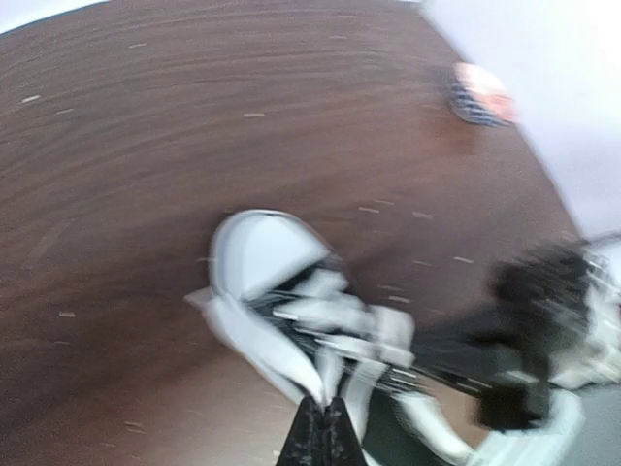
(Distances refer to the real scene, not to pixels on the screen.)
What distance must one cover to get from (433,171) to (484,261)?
0.413ft

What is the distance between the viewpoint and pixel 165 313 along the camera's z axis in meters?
0.220

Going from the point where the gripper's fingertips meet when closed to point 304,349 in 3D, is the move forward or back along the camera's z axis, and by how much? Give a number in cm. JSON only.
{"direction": "forward", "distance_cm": 10.4}

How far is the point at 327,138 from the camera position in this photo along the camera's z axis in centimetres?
33.5

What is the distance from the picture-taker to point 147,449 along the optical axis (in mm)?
178

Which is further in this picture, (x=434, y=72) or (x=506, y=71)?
(x=506, y=71)

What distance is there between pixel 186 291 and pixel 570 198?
0.671 m

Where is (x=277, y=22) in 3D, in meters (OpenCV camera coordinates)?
(-0.059, -0.312, 0.390)

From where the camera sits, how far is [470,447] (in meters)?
0.263

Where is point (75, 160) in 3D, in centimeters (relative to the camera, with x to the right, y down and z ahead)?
(-21.7, -7.3, 23.0)

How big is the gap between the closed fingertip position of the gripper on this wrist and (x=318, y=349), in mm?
99

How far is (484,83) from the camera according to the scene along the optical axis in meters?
0.446

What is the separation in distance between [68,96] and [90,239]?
0.170 m

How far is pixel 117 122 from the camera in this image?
0.257m

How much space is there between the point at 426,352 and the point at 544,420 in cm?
7.8

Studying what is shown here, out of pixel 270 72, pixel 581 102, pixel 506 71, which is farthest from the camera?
pixel 506 71

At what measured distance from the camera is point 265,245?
0.227 meters

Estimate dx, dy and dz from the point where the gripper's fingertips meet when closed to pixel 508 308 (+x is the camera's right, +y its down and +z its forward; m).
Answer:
(0.103, -0.017, 0.062)

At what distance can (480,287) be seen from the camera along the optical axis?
13.30 inches

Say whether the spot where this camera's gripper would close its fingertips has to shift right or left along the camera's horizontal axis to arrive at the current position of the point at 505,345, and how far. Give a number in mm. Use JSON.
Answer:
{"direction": "right", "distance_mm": 99}

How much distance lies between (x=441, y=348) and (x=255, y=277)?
12.6 cm

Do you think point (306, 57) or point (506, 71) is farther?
point (506, 71)

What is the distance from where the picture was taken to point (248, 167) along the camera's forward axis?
0.289 meters

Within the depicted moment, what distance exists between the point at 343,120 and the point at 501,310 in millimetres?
273

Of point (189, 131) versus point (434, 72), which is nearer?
point (189, 131)

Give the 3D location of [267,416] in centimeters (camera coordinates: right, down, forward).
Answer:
(-3.8, 12.9, 21.8)

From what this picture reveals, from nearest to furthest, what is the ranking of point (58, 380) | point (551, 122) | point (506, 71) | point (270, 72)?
point (58, 380) → point (270, 72) → point (551, 122) → point (506, 71)
